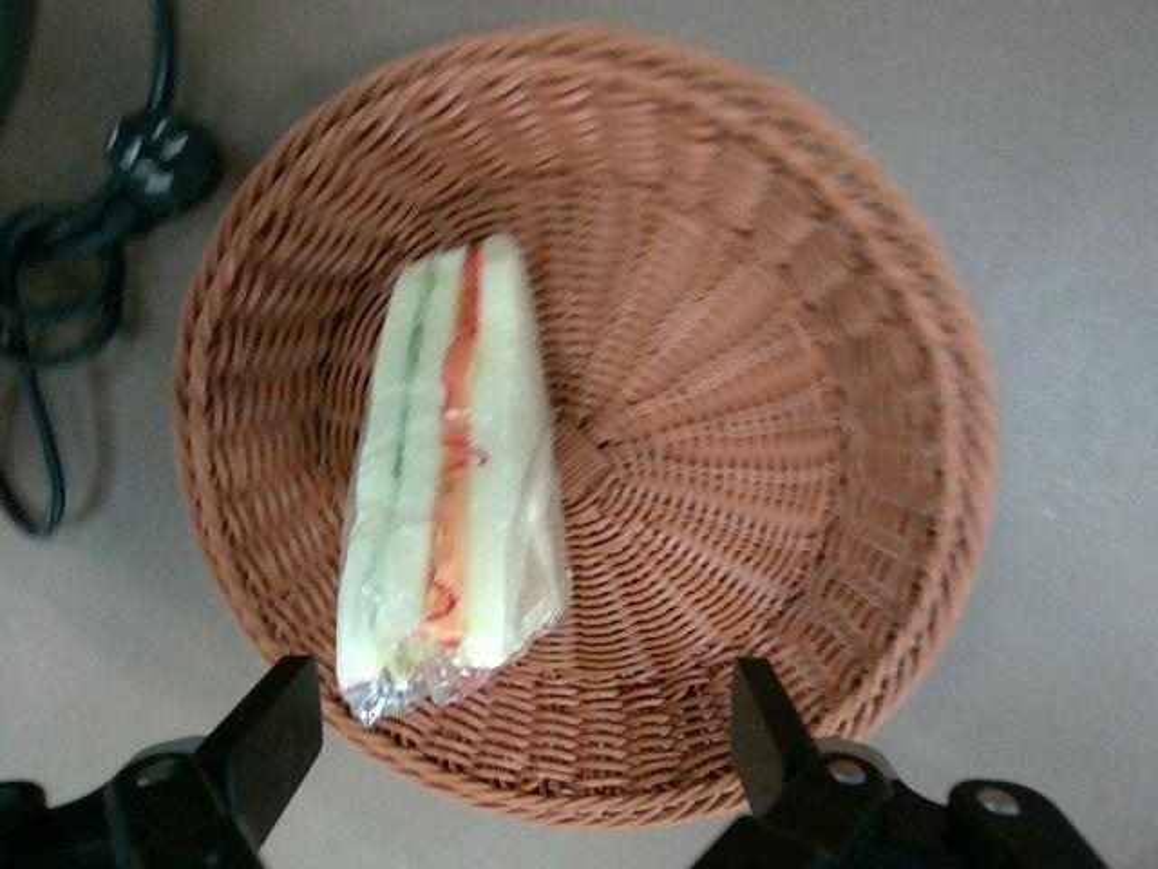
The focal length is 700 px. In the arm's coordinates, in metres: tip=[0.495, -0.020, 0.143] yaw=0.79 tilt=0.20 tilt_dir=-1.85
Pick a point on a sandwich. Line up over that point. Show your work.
Sandwich: pixel (455, 478)
Where the gripper would land: (606, 491)
Offset right in the picture ≈ -0.037 m
Offset up in the picture ≈ 0.027 m
Picture right, in the arm's axes = (cos(yaw), sin(yaw)) = (cos(0.79), sin(0.79)) = (0.704, 0.710)
Picture up, in the arm's axes = (-sin(yaw), cos(yaw)) = (-0.710, 0.704)
Move = offset right × picture right + offset up × picture up = -0.037 × (0.704, 0.710) + 0.027 × (-0.710, 0.704) = (-0.045, -0.007) m
New position = tip + move = (0.495, -0.020) + (-0.045, -0.007) = (0.450, -0.027) m
Length of the move = √((-0.045)² + (-0.007)²) = 0.046 m
Lined up before the move (within 0.02 m)? 0.046 ≥ 0.02, so no
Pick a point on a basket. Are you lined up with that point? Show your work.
Basket: pixel (778, 437)
Where the gripper would land: (606, 491)
Offset right in the picture ≈ 0.066 m
Offset up in the picture ≈ 0.024 m
Picture right, in the arm's axes = (cos(yaw), sin(yaw)) = (cos(0.79), sin(0.79)) = (0.704, 0.710)
Picture up, in the arm's axes = (-sin(yaw), cos(yaw)) = (-0.710, 0.704)
Move = offset right × picture right + offset up × picture up = 0.066 × (0.704, 0.710) + 0.024 × (-0.710, 0.704) = (0.029, 0.064) m
New position = tip + move = (0.495, -0.020) + (0.029, 0.064) = (0.524, 0.044) m
Length of the move = √(0.029² + 0.064²) = 0.070 m
Lined up (within 0.02 m)? 0.070 ≥ 0.02, so no
